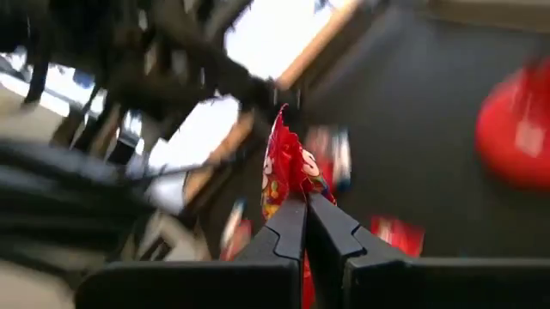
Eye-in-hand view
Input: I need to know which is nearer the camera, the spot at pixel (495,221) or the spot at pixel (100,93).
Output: the spot at pixel (100,93)
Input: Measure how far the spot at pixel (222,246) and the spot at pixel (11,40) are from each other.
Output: around 50.1 centimeters
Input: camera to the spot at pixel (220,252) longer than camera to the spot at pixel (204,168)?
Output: no
